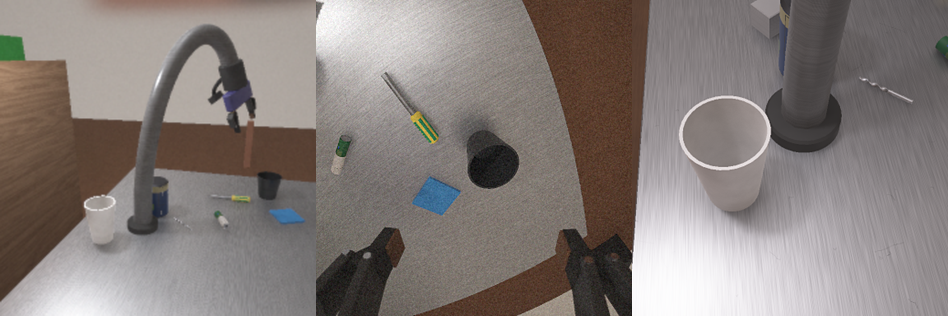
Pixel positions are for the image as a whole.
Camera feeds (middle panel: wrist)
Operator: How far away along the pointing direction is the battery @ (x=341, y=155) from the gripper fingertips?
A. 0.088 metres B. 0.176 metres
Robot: B.
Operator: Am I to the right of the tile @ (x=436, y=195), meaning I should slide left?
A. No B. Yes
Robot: B.
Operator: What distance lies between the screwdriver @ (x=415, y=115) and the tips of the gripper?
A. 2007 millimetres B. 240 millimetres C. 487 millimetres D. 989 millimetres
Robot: B.
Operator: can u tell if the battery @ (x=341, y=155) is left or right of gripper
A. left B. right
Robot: A.
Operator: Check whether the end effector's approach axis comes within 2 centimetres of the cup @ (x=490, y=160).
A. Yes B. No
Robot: B.
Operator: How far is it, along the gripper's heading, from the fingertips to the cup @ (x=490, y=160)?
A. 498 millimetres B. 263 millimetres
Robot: B.
